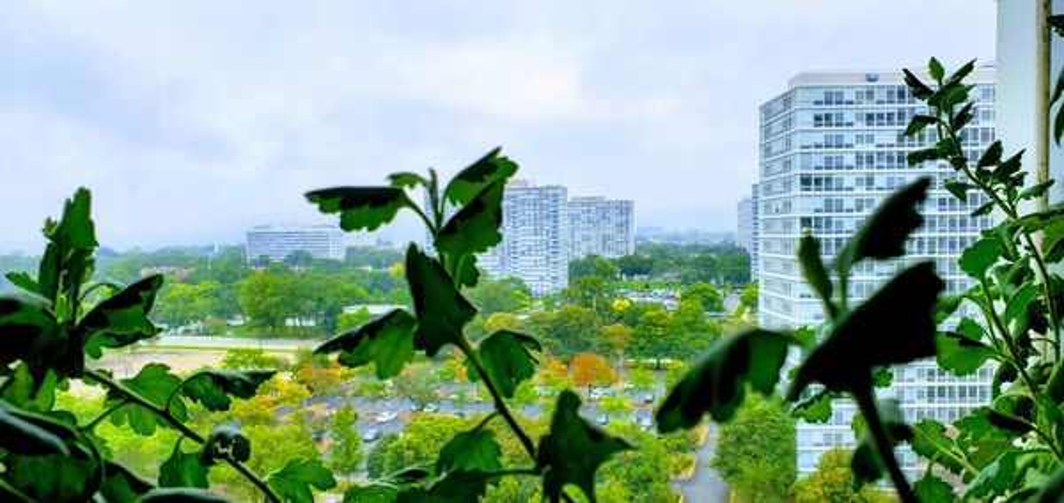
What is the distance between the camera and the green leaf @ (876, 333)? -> 32.7 centimeters.
